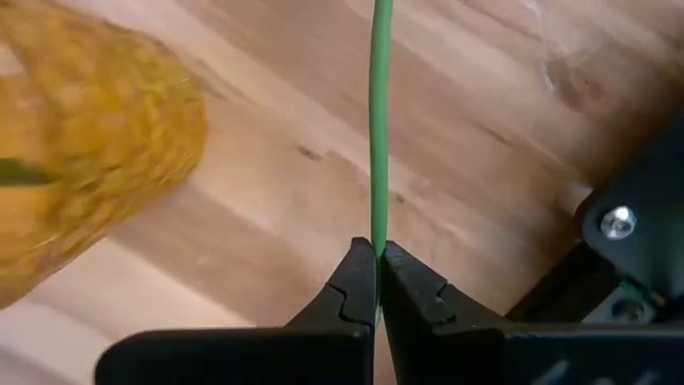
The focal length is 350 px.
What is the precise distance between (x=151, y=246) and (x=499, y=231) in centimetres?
14.5

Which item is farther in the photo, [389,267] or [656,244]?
[656,244]

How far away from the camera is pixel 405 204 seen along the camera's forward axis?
0.441 feet

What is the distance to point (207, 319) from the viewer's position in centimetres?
15.7

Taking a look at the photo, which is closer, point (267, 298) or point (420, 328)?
point (420, 328)

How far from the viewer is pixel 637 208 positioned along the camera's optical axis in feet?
0.346

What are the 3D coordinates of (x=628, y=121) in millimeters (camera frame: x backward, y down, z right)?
(-120, -25, 97)

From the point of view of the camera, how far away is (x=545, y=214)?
132 mm

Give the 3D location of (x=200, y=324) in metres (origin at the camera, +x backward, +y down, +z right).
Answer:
(-0.158, 0.061, -0.069)

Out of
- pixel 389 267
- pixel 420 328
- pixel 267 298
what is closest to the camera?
pixel 420 328

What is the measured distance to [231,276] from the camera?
0.150 metres

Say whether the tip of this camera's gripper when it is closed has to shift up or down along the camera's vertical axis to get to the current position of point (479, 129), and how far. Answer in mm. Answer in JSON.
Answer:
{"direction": "up", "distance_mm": 41}

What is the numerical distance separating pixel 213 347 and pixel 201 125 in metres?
0.110

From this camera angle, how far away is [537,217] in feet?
0.434

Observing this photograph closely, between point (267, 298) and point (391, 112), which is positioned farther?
point (267, 298)

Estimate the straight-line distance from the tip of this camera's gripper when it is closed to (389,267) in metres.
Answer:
0.025

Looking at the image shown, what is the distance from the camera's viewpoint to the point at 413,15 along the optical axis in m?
0.115

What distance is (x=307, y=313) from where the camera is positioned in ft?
0.204

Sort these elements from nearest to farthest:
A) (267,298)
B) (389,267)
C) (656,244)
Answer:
(389,267)
(656,244)
(267,298)

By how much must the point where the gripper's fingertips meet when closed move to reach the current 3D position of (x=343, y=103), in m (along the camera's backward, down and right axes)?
(-0.016, -0.051, -0.013)

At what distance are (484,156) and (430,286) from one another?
0.071 meters

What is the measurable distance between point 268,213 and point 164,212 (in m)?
0.045

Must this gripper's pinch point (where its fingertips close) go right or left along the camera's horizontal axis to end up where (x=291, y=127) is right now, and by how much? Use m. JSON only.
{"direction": "left", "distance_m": 0.033}

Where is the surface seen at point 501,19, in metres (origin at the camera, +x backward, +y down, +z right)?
(-0.113, -0.057, 0.050)

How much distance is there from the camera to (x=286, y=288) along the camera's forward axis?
0.489 ft

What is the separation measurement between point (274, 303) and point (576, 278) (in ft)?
0.399

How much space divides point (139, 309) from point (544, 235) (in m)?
0.179
